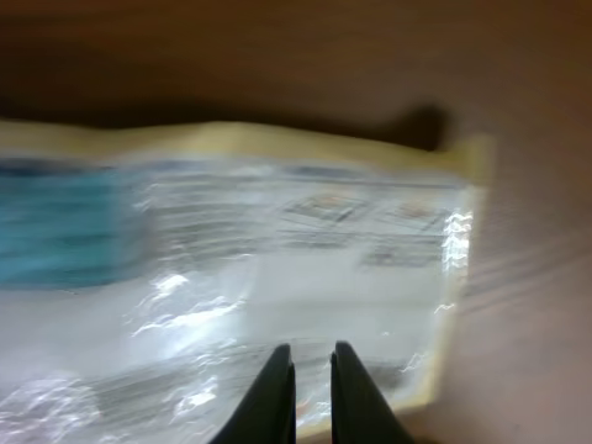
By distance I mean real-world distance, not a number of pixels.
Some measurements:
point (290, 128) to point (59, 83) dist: 7.4 centimeters
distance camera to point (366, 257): 17.3 centimeters
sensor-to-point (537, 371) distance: 22.8 centimeters
